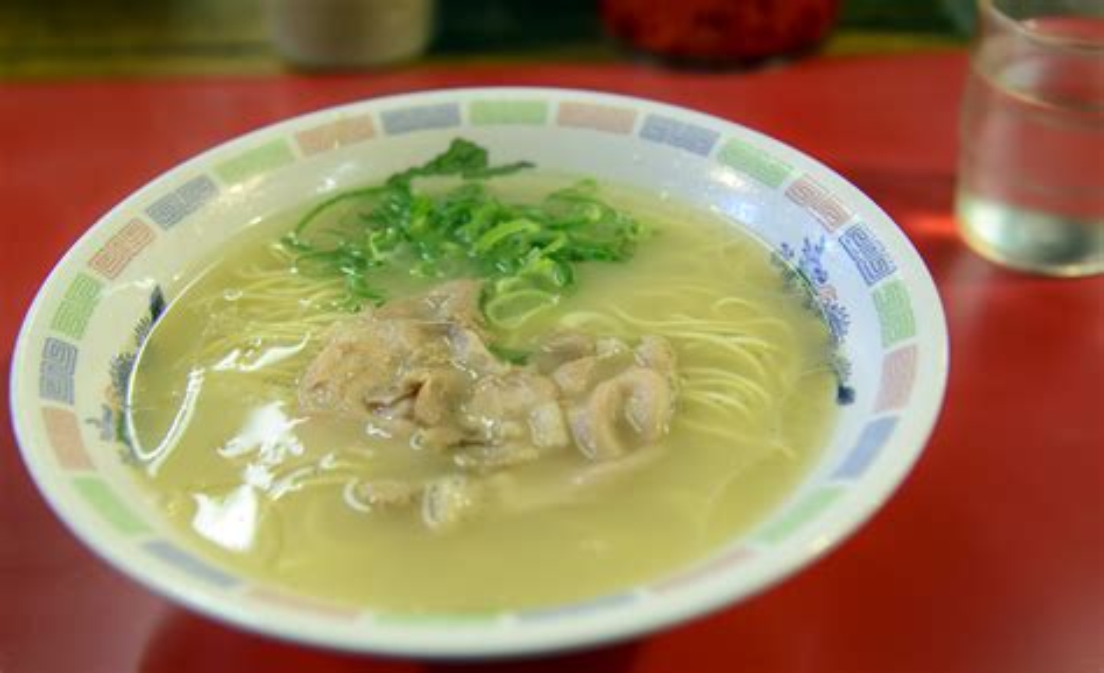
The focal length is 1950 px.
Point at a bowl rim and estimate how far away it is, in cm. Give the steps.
Location: (506, 632)
Edges: (31, 464), (939, 401)
Size in pixels = √((939 - 31)² + (464 - 401)²) = 910 px
True size ≈ 17.9 cm
Distance from the camera = focal length × true size / size in pixels = 1950 × 17.9 / 910 = 38.4 cm
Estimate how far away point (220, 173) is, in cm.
54.4
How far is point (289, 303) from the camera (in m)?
0.53
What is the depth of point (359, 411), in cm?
48.1
